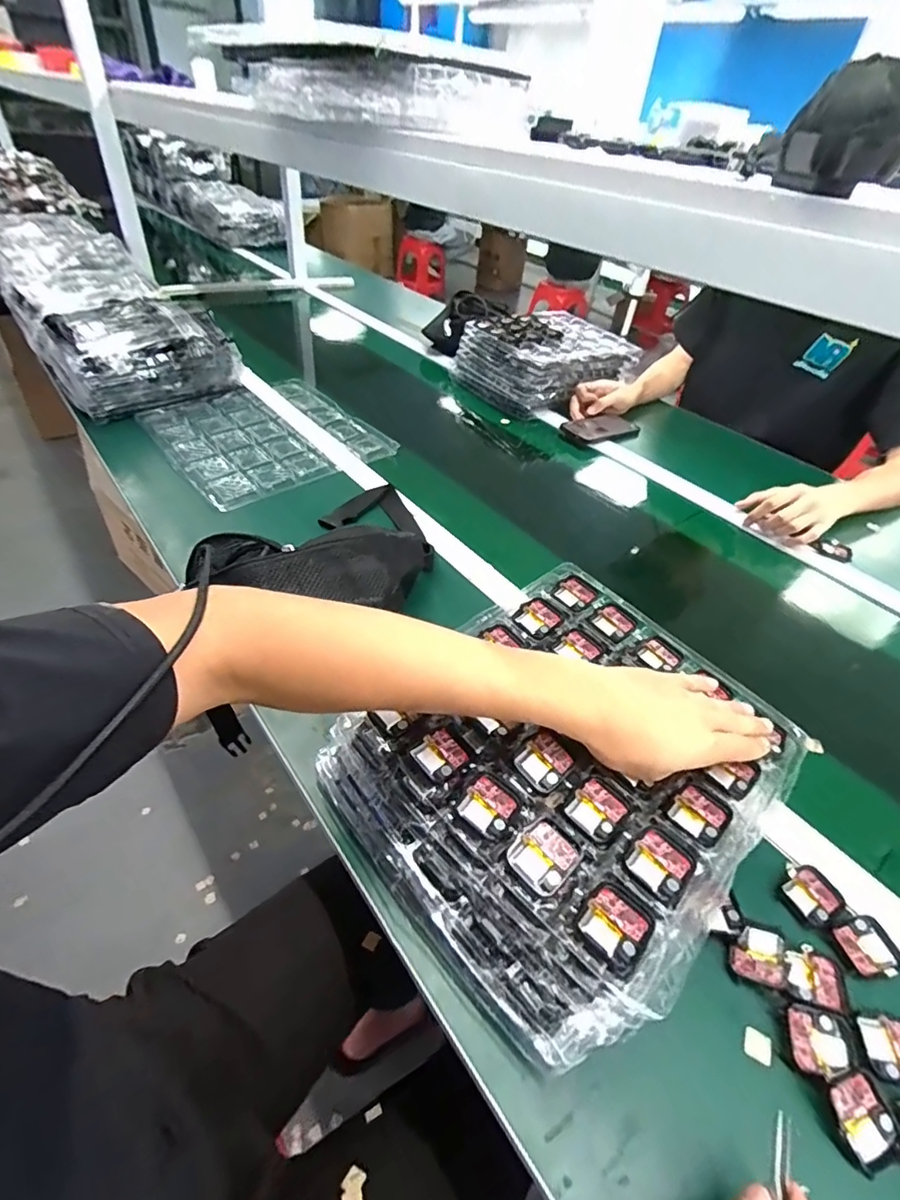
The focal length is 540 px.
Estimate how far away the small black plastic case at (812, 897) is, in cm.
42.4
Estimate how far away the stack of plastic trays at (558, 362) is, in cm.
113.6
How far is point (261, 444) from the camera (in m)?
0.888
